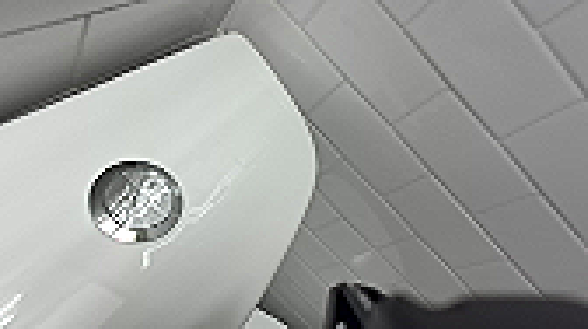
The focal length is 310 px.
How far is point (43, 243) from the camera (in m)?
0.171
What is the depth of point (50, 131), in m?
0.201
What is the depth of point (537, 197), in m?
0.338
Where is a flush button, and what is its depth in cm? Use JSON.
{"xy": [134, 201], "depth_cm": 20.9}
